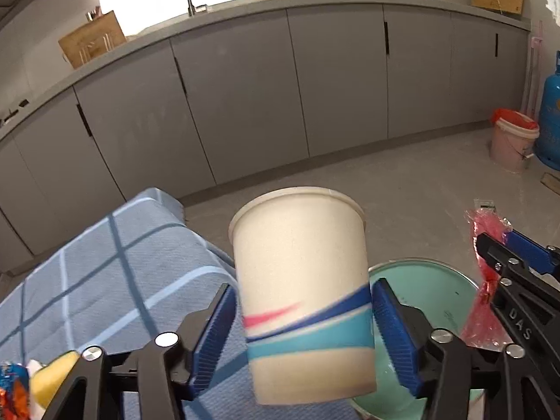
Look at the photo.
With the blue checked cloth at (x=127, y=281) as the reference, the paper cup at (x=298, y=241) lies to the right in the picture.
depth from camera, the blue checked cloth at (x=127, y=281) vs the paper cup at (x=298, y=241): farther
